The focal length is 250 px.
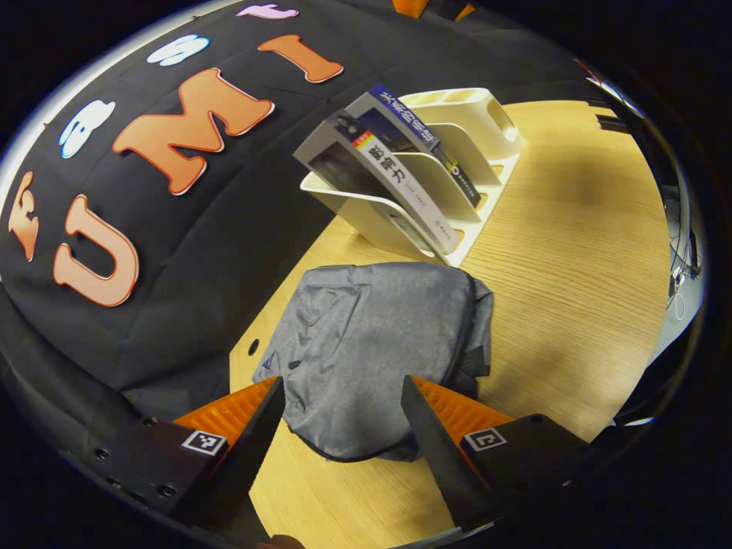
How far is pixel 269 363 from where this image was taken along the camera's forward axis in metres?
0.43

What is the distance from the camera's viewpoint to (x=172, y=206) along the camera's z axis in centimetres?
46.2

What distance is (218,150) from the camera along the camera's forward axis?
473 mm

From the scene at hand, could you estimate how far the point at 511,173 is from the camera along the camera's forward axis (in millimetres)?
328

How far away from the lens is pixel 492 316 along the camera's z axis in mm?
238

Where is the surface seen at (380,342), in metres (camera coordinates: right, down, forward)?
(0.018, 0.093, 0.284)

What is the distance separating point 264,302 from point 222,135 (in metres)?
0.59

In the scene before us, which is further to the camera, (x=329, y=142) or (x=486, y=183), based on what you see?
(x=486, y=183)

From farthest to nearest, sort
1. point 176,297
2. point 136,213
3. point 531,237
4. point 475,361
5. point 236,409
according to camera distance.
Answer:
point 176,297 > point 136,213 > point 531,237 > point 475,361 > point 236,409

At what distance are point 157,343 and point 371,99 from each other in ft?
2.98

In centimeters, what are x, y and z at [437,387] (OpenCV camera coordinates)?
(4.3, 7.4, 12.4)

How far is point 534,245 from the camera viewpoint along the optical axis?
24.4 centimetres

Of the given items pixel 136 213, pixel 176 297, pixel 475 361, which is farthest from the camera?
pixel 176 297

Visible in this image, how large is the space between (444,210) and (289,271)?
539 millimetres

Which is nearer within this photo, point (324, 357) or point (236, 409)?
point (236, 409)

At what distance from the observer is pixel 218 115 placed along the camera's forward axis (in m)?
0.42

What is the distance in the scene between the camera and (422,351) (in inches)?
9.08

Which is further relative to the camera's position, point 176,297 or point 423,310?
point 176,297

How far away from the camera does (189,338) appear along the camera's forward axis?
0.61m

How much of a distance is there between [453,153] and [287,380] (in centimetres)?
49.7

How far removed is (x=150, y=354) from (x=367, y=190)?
86.5cm

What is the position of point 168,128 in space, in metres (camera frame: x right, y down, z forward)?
(-0.470, -0.427, 0.344)

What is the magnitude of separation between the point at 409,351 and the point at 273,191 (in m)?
0.60
